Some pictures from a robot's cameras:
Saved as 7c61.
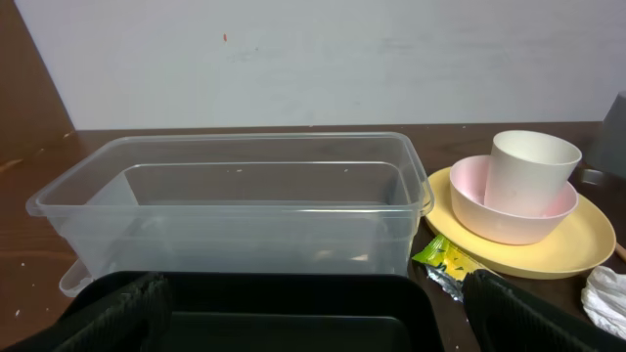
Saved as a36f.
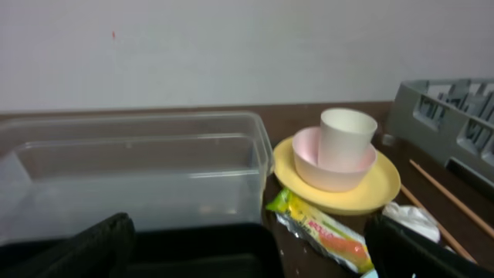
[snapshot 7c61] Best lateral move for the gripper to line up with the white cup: right.
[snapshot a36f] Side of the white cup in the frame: right.
